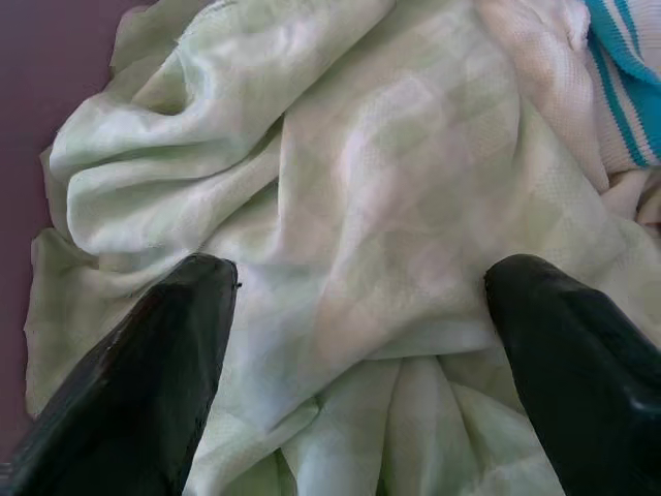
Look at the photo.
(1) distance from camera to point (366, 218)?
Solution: Close to 3.9in.
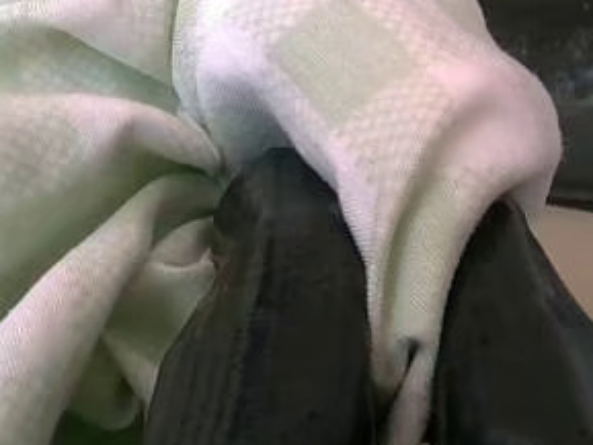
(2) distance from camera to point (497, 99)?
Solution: Close to 2.8in.
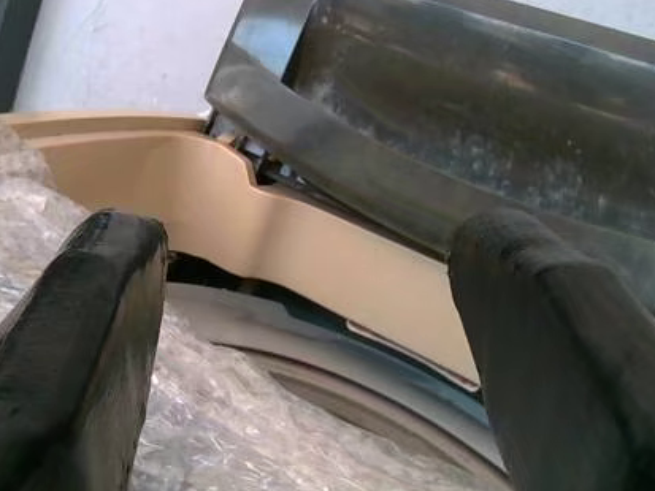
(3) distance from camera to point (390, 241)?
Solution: Close to 18.9in.
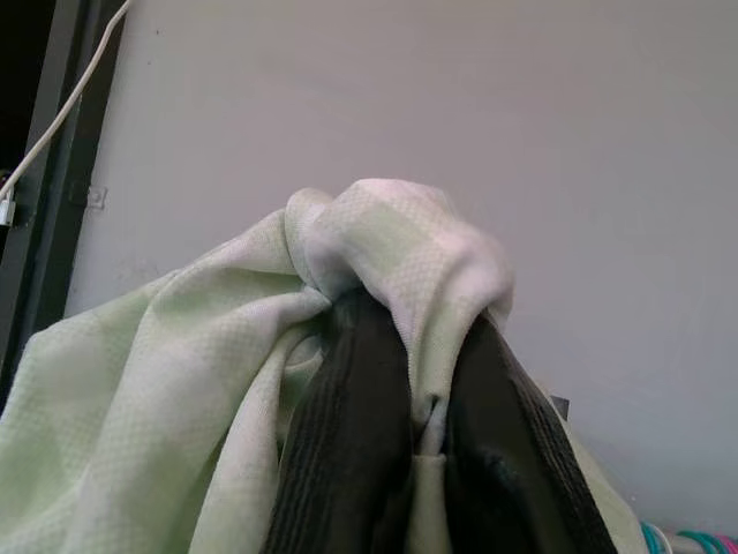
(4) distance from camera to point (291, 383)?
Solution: Close to 3.3in.
